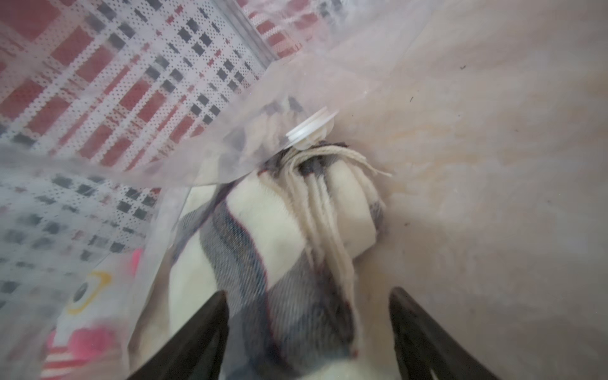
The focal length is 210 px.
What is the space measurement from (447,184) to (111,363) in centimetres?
39.7

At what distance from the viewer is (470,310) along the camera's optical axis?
0.376 ft

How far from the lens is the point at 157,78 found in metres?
0.467

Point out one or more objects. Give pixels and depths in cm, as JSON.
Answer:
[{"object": "cream-and-grey plaid scarf", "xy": [263, 250], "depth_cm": 13.4}]

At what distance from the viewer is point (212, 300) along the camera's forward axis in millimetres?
87

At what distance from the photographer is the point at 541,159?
0.129m

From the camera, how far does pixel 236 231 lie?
6.03 inches

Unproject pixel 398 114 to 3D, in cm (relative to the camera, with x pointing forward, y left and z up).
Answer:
(21.5, -9.4, 6.8)

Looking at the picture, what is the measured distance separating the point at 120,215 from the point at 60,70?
0.269 m

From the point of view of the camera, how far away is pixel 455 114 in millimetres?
177

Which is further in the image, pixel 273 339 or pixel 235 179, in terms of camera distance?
pixel 235 179

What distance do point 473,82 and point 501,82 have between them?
0.019 meters

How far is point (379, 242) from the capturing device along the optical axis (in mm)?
162

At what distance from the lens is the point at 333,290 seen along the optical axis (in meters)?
0.106

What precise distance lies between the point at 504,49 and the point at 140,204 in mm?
649

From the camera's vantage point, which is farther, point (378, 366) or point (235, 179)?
point (235, 179)

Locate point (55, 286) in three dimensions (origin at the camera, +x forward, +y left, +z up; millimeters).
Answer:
(426, 501, -186)

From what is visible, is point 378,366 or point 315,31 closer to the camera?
point 378,366
